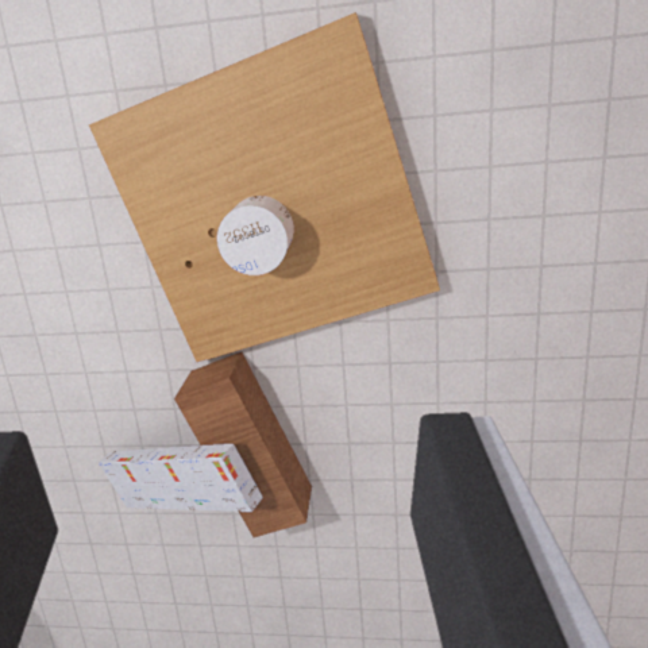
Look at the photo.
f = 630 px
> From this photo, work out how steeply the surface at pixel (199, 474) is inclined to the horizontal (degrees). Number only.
24
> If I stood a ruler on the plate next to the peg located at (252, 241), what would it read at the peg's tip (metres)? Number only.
0.035
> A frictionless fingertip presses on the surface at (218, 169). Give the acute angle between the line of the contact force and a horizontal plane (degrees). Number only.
90
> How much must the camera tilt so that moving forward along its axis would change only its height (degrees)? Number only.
22
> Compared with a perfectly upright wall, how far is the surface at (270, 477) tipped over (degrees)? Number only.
90
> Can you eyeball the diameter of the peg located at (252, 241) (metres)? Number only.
0.046
